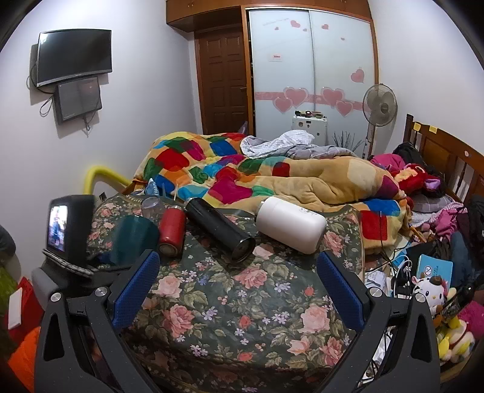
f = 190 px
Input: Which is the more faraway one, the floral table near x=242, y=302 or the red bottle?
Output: the red bottle
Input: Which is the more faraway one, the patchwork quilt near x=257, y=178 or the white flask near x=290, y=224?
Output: the patchwork quilt
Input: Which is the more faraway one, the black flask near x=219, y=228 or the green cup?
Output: the black flask
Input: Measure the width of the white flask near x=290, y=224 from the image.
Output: around 8.1 cm
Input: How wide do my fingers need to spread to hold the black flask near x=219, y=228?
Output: around 5.1 cm
